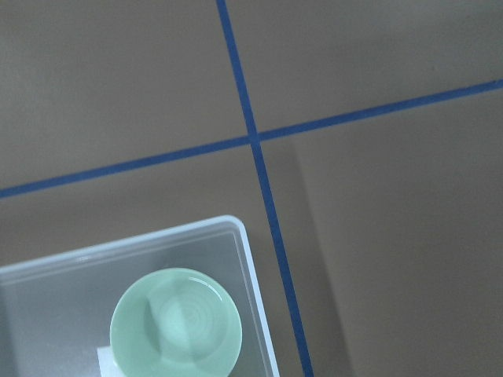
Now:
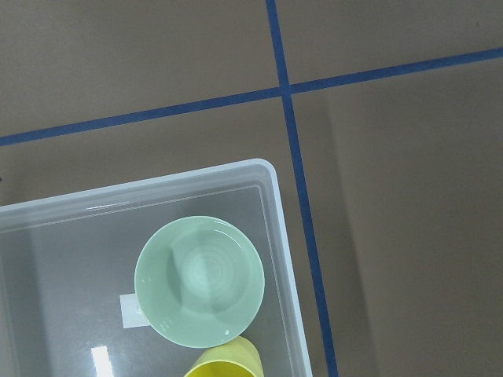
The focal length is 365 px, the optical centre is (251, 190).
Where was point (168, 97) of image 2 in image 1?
[140, 150]
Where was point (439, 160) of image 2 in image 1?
[405, 199]
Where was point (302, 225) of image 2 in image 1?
[277, 268]
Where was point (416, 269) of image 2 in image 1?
[390, 306]
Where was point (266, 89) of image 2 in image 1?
[236, 138]
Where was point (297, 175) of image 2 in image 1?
[270, 220]
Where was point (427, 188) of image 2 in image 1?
[396, 227]
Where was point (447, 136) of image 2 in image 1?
[411, 175]
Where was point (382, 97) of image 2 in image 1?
[347, 141]
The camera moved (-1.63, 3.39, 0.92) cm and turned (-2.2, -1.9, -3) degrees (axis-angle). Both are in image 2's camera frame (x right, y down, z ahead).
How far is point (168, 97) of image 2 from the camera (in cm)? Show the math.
Match in image 1: (140, 150)
Lens distortion: small
Without the rotation = (140, 150) rotated by (2.2, 1.9, 3) degrees = (155, 131)
Shift in y = 131 - 97 = 34 px
Pixels from centre = 131 - 190 = -59 px
Depth = (focal length × move down - pixels from centre × move ahead) / shift = (365 × 3.39 - (-59) × 0.92) / 34 = (1237.35 - (-54.28)) / 34 = 1291.63 / 34 = 38.0 cm
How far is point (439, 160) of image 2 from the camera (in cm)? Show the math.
Match in image 1: (405, 199)
Lens distortion: small
Without the rotation = (405, 199) rotated by (2.2, 1.9, 3) degrees = (419, 193)
Shift in y = 193 - 160 = 33 px
Pixels from centre = 193 - 190 = 3 px
Depth = (focal length × move down - pixels from centre × move ahead) / shift = (365 × 3.39 - 3 × 0.92) / 33 = (1237.35 - 2.76) / 33 = 1234.59 / 33 = 37.4 cm
